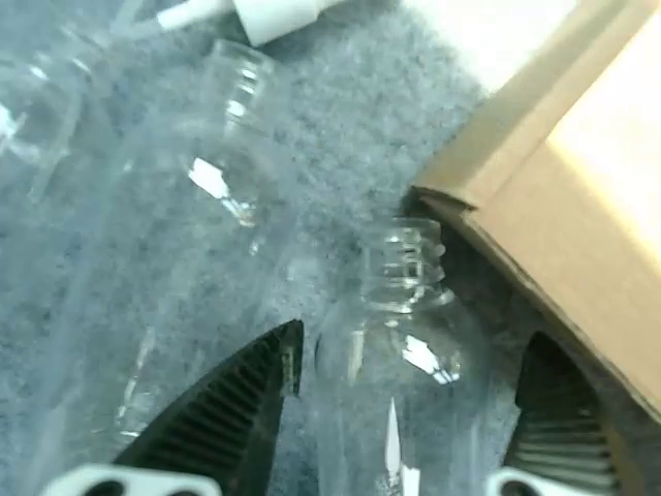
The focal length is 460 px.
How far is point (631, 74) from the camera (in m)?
0.119
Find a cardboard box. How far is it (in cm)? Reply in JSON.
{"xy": [581, 121], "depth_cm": 12.1}
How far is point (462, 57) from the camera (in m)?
0.119
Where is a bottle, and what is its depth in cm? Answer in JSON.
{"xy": [403, 357], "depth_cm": 12.9}
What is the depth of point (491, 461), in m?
0.139
